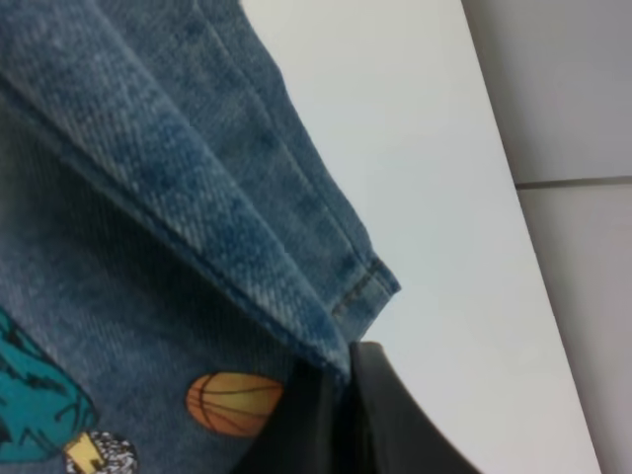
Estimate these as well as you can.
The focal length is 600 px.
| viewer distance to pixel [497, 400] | 12.2 in |
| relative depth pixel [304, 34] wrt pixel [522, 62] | -2.2 in |
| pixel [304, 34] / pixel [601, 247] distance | 7.3 in |
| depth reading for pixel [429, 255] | 10.9 in |
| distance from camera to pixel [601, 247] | 12.1 in |
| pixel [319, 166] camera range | 9.2 in |
